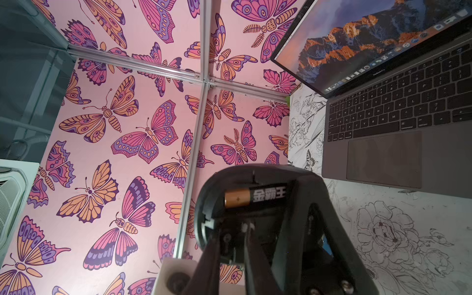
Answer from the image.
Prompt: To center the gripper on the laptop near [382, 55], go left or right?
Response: right

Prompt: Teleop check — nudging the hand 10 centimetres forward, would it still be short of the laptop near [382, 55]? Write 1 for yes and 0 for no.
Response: 1

